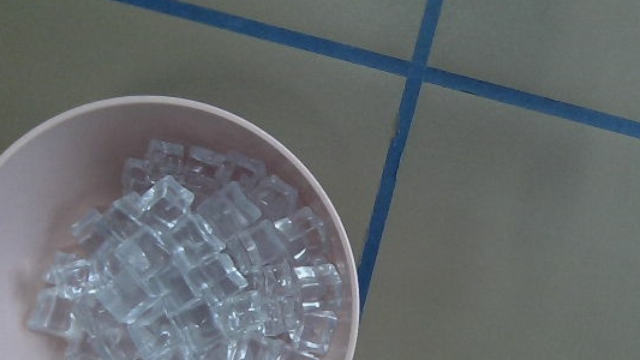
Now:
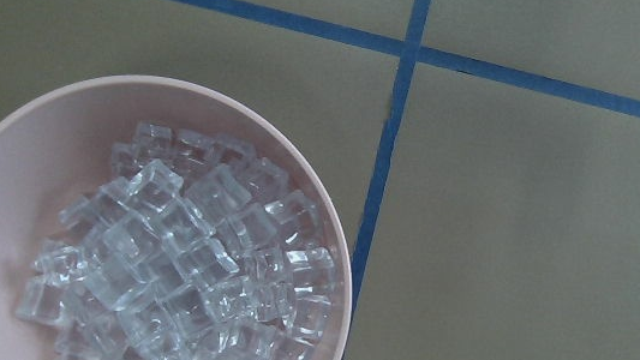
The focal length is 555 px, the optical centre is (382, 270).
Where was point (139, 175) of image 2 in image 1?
[152, 191]
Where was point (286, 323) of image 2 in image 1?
[293, 337]
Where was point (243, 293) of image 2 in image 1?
[251, 308]
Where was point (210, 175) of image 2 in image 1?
[221, 192]
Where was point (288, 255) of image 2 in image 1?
[296, 270]
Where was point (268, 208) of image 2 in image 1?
[277, 224]
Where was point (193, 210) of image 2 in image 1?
[204, 226]
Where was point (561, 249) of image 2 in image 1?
[562, 266]
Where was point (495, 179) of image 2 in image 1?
[498, 197]
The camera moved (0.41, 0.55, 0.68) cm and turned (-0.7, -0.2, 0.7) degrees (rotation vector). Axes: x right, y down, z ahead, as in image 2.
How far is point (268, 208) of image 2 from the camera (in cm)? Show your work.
In image 1: (277, 224)
Lens distortion: small
With the camera's turn undone = (277, 224) rotated by (0.7, 0.2, -0.7) degrees = (278, 218)
Parallax in x = 278 - 268 = 10 px
Pixels from centre = 278 - 382 = -104 px
Depth = (focal length × move right - pixels from centre × move ahead) / parallax = (555 × 0.41 - (-104) × 0.68) / 10 = (227.55 - (-70.72)) / 10 = 298.27 / 10 = 29.8 cm
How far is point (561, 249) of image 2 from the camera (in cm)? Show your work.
In image 1: (562, 266)
Lens distortion: small
With the camera's turn undone = (562, 266) rotated by (0.7, 0.2, -0.7) degrees = (564, 257)
Parallax in y = 257 - 249 = 8 px, too small to triangulate
Depth by eye ≈ 36.4 cm
